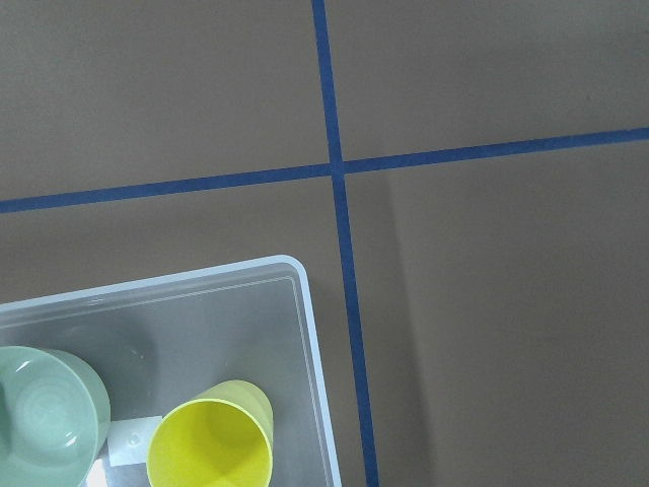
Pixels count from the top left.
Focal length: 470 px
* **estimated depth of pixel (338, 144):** 372 mm
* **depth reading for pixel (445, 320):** 369 mm
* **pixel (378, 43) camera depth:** 373 mm
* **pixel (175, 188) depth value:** 372 mm
